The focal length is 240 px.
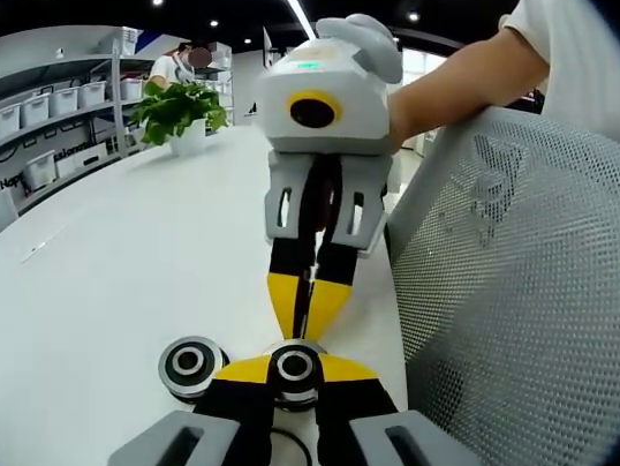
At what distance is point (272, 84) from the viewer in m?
0.103

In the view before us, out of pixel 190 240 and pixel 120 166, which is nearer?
pixel 190 240

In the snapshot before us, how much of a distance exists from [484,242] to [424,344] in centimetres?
9.6

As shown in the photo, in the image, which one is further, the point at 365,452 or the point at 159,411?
the point at 159,411

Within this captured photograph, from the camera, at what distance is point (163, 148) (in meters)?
1.084

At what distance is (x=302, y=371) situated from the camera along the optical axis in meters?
0.117

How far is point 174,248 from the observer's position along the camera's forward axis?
0.252m

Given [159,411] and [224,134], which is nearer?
[159,411]

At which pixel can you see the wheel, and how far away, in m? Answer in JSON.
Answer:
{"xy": [294, 368], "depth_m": 0.119}

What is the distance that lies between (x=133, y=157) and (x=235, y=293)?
1259 millimetres

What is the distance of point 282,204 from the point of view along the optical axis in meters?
0.171

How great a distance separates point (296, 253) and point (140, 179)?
0.646 m

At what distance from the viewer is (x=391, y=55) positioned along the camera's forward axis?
0.331 feet

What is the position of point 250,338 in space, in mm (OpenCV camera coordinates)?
(-41, 73, 154)

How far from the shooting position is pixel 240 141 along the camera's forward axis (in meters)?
0.994

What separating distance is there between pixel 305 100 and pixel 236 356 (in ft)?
0.512

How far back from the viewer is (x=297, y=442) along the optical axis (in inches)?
3.62

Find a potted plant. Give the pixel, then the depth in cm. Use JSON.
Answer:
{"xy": [180, 112], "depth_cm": 66.5}

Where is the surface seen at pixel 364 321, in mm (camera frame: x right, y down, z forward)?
(41, 65, 169)
